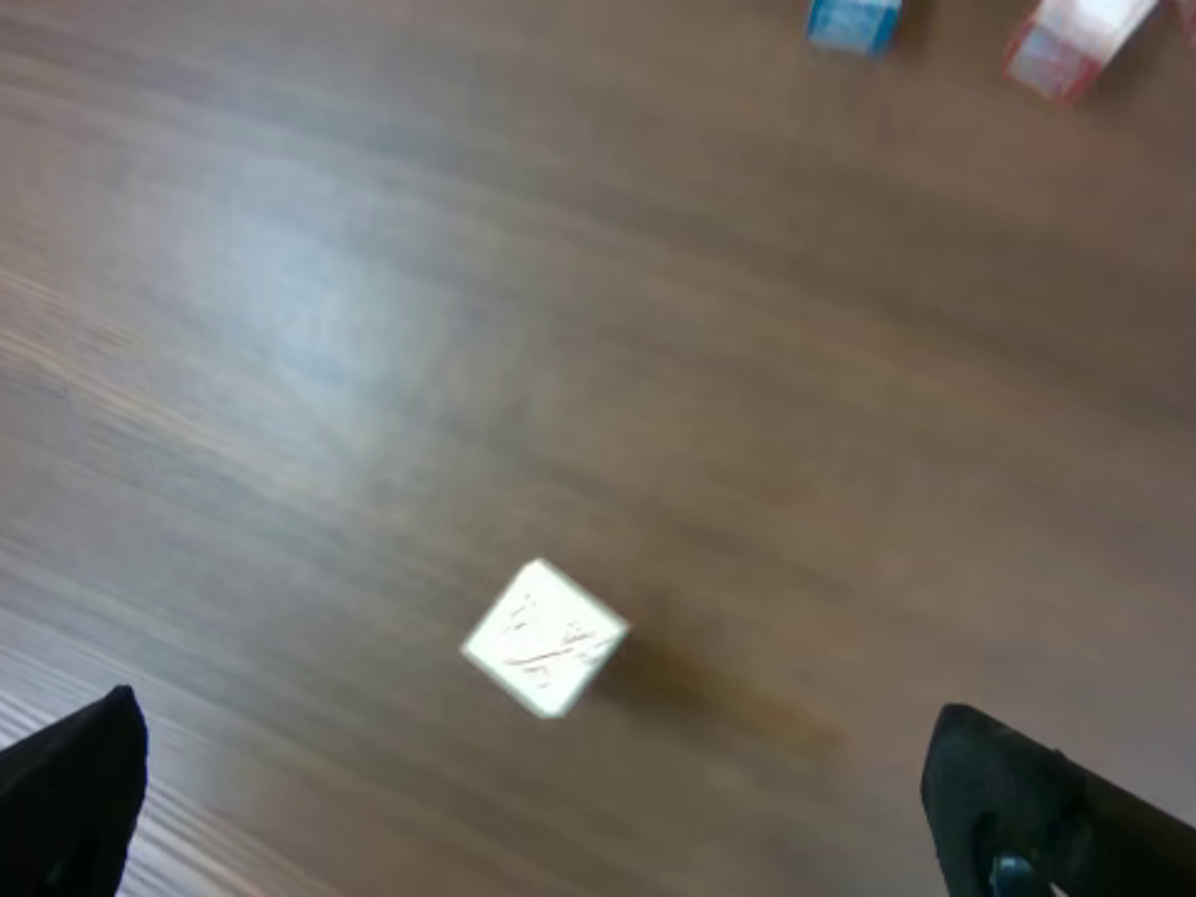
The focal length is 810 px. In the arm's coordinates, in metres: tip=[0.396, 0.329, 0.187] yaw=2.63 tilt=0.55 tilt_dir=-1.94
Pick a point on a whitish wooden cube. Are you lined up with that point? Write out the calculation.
Whitish wooden cube: at (539, 646)
Spot straight below the gripper: (574, 631)
Gap right in the picture ≈ -0.009 m
Gap up in the picture ≈ -0.004 m
Picture right, in the arm's axes = (cos(yaw), sin(yaw)) = (cos(2.63), sin(2.63)) = (-0.872, 0.490)
Picture up, in the arm's axes = (-sin(yaw), cos(yaw)) = (-0.490, -0.872)
Move = gap right × picture right + gap up × picture up = -0.009 × (-0.872, 0.490) + (-0.004) × (-0.490, -0.872) = (0.010, -0.001) m
New position = tip + move = (0.396, 0.329) + (0.010, -0.001) = (0.406, 0.328) m
Distance to move = √(0.010² + (-0.001)²) = 0.010 m
Lined up (within 0.02 m)? 0.010 < 0.02, so yes
